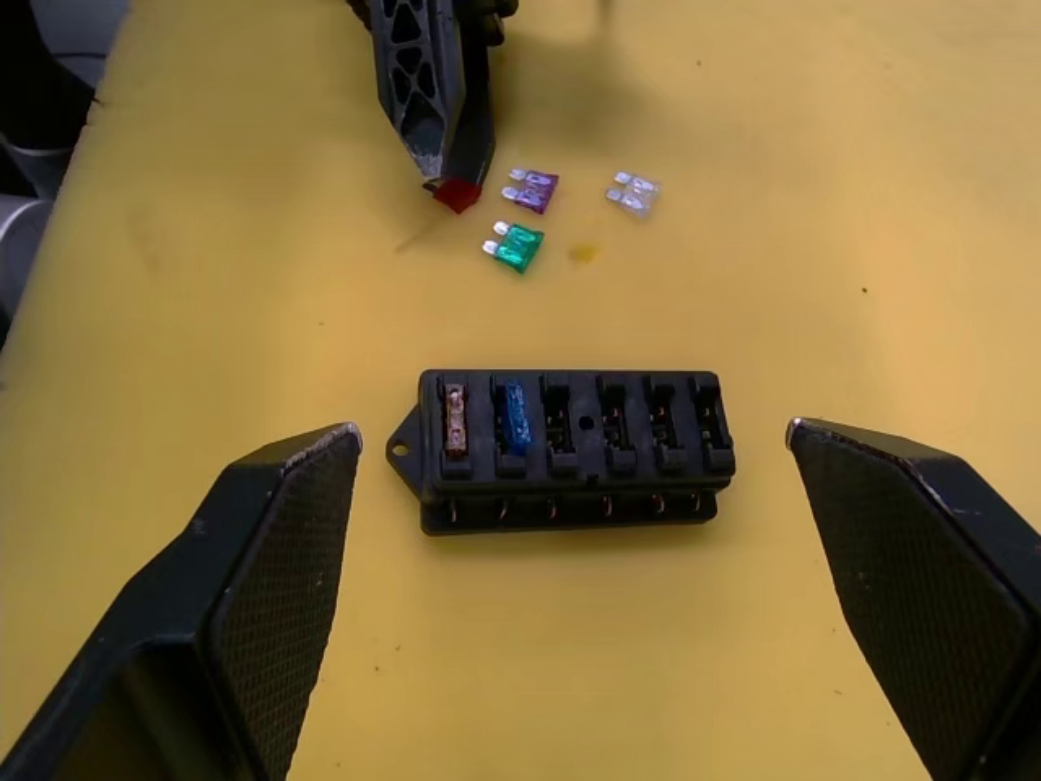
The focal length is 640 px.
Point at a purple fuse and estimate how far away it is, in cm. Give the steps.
Location: (537, 186)
Opposite edges: (511, 178), (549, 195)
Size in the image = sqrt((549 - 511)^2 + (195 - 178)^2) = 42 px
Physical size: about 1.7 cm
Distance from the camera = focal length * physical size / size in the image = 640 * 1.7 / 42 = 25.9 cm
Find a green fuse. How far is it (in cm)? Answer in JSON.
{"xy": [518, 244], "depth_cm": 23.2}
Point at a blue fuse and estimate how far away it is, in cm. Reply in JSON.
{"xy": [518, 431], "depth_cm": 16.9}
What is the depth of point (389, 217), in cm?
23.1
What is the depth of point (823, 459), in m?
0.096
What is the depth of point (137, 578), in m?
0.061
